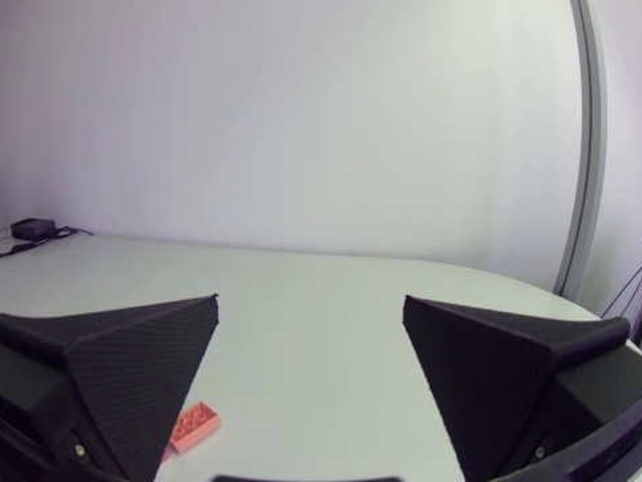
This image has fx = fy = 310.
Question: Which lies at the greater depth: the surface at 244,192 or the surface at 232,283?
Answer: The surface at 244,192

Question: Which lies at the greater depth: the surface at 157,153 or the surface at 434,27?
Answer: The surface at 157,153

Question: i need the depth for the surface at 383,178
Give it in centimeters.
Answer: 73.9cm

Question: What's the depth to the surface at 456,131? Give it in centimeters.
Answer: 68.2cm

